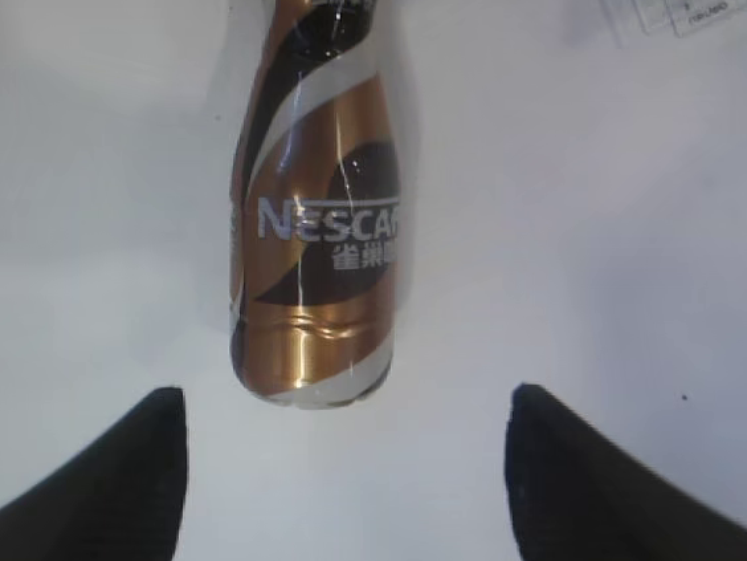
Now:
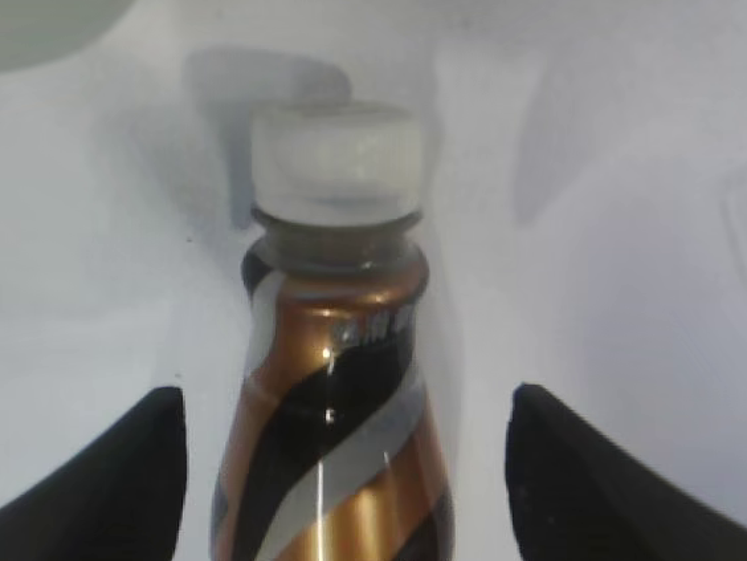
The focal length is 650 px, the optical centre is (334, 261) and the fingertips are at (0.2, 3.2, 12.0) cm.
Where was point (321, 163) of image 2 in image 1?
out of view
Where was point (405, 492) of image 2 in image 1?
[357, 117]
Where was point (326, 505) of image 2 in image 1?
[300, 109]
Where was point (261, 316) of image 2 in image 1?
out of view
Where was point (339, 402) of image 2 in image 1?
[313, 40]
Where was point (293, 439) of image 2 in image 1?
[283, 68]
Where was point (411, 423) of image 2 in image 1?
[364, 76]
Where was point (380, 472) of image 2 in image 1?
[340, 95]
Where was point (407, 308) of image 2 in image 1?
out of view
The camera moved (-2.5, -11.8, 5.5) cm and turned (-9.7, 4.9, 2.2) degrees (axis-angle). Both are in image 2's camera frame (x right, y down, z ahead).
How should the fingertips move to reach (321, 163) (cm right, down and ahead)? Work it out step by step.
Same point in image 1: out of view, so can't triangulate
Depth ≈ 11.2 cm
Right of the camera = (x - centre x) × depth / focal length = (321 - 334) × 11.2 / 650 = -0.2 cm
Down from the camera = (y - centre y) × depth / focal length = (163 - 261) × 11.2 / 650 = -1.7 cm
Offset = (right, down, depth) - fingertips = (-0.2, -1.7, 11.2) - (0.2, 3.2, 12.0) = (-0.4, -4.9, -0.8) cm
Would closing now pinch that exact spot? no
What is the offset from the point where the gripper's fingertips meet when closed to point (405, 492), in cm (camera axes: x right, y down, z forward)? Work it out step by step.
Same point in image 1: (357, 117)
Lens distortion: small
With the camera's turn undone = (357, 117) rotated by (9.7, -4.9, -2.2) degrees = (293, -4)
Parallax in y = -4 - 492 = -496 px
Pixels from centre = -4 - 261 = -265 px
Depth = (focal length × move down - pixels from centre × move ahead) / parallax = (650 × (-11.8) - (-265) × 5.5) / (-496) = (-7670 - (-1457.5)) / (-496) = -6212.5 / (-496) = 12.5 cm
Right of the camera = (x - centre x) × depth / focal length = (405 - 334) × 12.5 / 650 = 1.4 cm
Down from the camera = (y - centre y) × depth / focal length = (492 - 261) × 12.5 / 650 = 4.4 cm
Offset = (right, down, depth) - fingertips = (1.4, 4.4, 12.5) - (0.2, 3.2, 12.0) = (1.2, 1.2, 0.5) cm
Would closing now pinch that exact spot? maybe
